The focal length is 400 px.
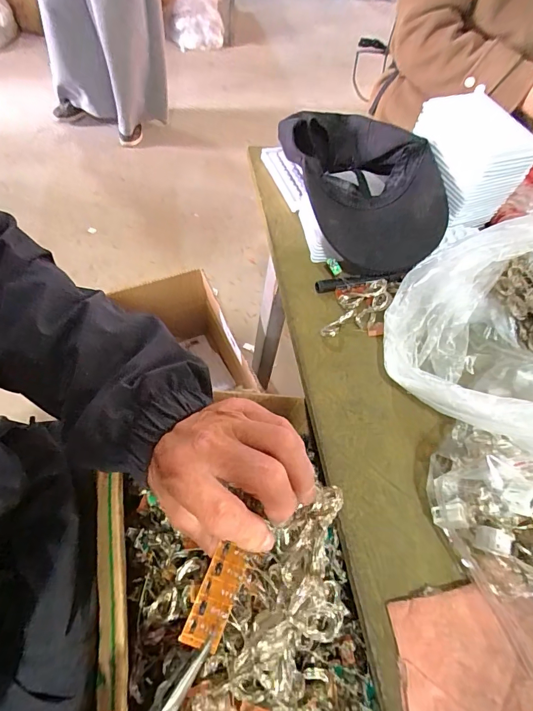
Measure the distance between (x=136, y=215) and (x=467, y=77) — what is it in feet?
3.862

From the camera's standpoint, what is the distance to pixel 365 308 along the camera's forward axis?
465 mm

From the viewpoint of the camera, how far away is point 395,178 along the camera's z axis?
1.717 feet

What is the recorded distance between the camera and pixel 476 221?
550 mm

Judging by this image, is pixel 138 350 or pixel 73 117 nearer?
pixel 138 350

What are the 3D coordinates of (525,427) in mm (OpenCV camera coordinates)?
(191, 54, 294)

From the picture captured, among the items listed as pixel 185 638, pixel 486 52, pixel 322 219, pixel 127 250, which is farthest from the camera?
pixel 127 250

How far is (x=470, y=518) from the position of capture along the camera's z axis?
326 millimetres

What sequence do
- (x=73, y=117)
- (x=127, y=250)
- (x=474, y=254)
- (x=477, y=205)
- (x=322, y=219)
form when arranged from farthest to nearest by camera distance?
(x=73, y=117), (x=127, y=250), (x=477, y=205), (x=322, y=219), (x=474, y=254)

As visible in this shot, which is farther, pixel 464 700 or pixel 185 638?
pixel 464 700

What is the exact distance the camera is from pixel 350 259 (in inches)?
19.03

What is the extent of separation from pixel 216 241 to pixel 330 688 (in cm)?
145.8

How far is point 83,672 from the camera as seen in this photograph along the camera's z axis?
287 mm

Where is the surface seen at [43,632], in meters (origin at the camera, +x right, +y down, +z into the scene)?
(-0.159, 0.198, 0.283)

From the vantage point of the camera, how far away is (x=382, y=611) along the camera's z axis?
31.7 cm

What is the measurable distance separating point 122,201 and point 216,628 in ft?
5.235

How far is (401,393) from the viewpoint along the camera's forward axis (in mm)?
426

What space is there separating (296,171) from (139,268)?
116.4cm

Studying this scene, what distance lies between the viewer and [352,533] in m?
0.344

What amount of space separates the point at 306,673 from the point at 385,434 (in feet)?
0.689

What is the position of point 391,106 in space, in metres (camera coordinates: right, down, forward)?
(0.286, -0.567, 0.907)

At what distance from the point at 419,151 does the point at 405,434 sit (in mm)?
358

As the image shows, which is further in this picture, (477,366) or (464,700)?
(477,366)
